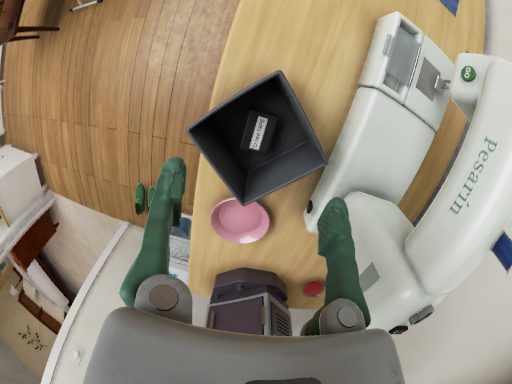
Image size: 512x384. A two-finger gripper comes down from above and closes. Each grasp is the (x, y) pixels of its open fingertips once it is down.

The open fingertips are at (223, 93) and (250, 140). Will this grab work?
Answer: Yes

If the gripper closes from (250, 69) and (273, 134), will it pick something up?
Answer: Yes

